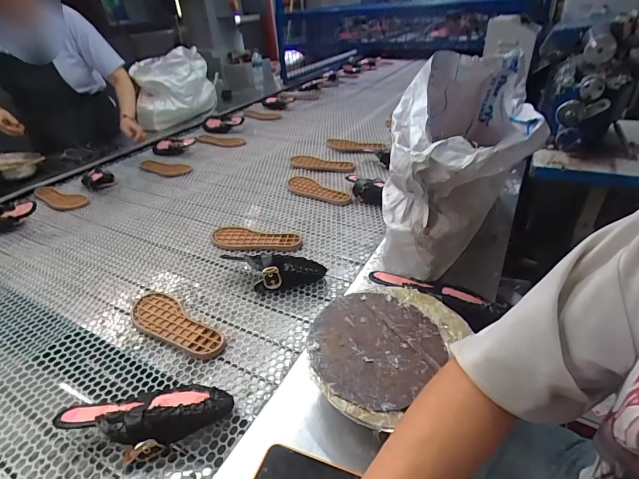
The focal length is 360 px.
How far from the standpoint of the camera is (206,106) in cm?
162.1

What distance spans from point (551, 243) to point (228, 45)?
179.3 cm

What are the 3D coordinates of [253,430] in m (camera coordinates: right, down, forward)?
(-0.088, 0.254, 0.474)

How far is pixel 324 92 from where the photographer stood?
1996mm

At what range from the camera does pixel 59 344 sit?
0.62 meters

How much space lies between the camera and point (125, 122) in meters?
1.21

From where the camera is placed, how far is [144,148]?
1.34 meters

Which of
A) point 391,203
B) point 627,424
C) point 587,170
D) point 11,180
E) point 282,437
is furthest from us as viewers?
point 11,180

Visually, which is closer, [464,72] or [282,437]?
[282,437]

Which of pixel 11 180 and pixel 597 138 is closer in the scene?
pixel 597 138

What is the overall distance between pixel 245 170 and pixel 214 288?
58.6 centimetres

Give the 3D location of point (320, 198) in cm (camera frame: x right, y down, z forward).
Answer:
(0.3, -11.6, 100.8)

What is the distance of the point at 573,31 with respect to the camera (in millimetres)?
938

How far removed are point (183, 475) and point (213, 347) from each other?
18.9cm

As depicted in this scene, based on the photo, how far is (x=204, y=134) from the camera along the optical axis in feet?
4.80

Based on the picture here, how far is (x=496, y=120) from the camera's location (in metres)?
0.79

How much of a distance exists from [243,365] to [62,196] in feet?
2.91

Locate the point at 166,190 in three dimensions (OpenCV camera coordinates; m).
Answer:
(-0.469, -0.151, 1.099)

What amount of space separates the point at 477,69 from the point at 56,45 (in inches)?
47.91

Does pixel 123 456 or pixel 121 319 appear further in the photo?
pixel 121 319

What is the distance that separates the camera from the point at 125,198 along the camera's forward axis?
1074mm

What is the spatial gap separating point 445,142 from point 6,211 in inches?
41.84

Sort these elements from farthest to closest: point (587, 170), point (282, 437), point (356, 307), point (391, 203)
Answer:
1. point (587, 170)
2. point (391, 203)
3. point (356, 307)
4. point (282, 437)
